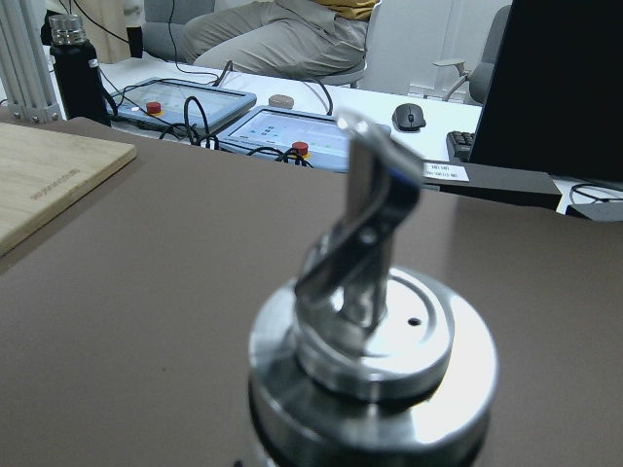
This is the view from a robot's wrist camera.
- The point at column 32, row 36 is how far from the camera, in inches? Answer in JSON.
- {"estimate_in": 23.3}
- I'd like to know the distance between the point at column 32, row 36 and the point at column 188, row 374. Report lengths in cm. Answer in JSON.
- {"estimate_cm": 53.3}
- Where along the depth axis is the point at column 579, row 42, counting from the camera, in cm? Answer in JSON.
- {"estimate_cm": 46.5}
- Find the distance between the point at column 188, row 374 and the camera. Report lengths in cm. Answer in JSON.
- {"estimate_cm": 31.8}
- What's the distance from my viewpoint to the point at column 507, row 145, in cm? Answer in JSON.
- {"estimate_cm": 53.8}
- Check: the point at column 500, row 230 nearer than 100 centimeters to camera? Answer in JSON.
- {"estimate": true}
